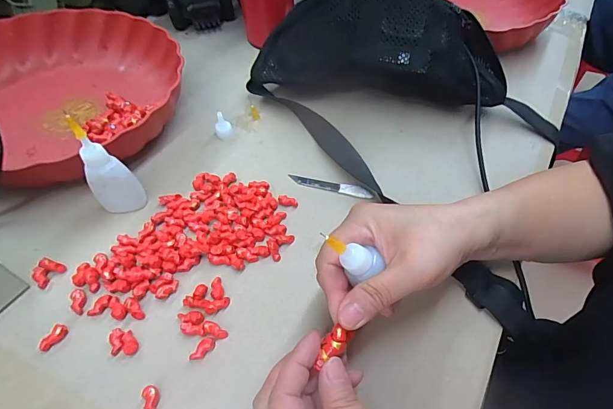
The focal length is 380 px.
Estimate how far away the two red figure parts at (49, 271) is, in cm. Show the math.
Opposite edges: (36, 286), (63, 264)
Actual size ≈ 2.6 cm
Size in pixels = √((63 − 36)² + (286 − 264)²) = 35 px
Distance from the camera = focal length × actual size / size in pixels = 380 × 2.6 / 35 = 28.2 cm
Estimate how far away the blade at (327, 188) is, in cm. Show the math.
Opposite edges: (289, 176), (374, 196)
Actual size ≈ 8.2 cm
Size in pixels = √((374 − 289)² + (196 − 176)²) = 87 px
Distance from the camera = focal length × actual size / size in pixels = 380 × 8.2 / 87 = 35.8 cm
